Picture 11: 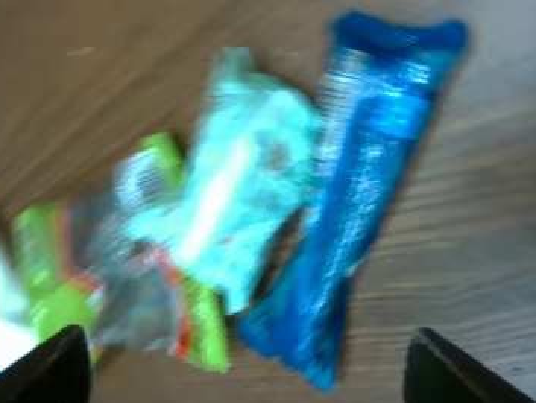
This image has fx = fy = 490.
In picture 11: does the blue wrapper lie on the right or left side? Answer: right
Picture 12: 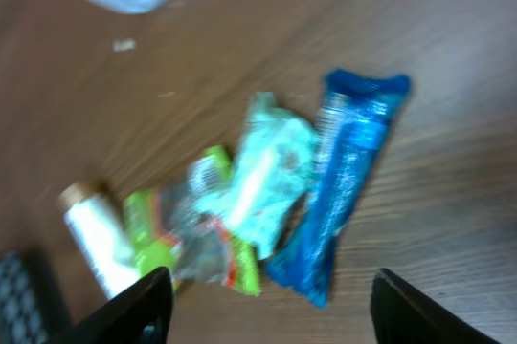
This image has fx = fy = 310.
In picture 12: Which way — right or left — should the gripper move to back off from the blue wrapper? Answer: left
